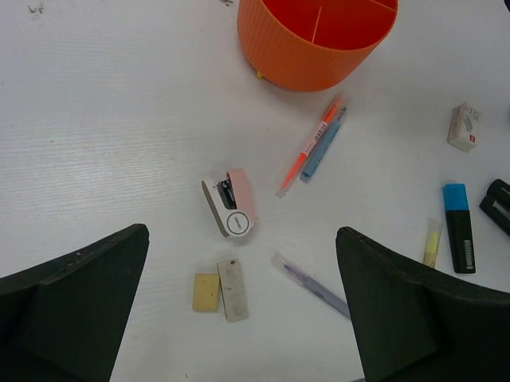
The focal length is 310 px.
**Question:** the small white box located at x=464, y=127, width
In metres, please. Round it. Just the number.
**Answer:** 0.04

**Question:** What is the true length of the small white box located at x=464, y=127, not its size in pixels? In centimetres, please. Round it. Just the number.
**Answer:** 6

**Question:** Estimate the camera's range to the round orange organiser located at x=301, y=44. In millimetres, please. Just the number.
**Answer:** 268

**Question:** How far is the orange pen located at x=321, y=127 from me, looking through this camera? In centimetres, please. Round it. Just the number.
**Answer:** 35

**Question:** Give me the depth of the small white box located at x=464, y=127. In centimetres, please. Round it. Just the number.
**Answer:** 39

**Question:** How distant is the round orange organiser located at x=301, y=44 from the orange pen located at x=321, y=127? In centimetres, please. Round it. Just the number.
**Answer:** 10

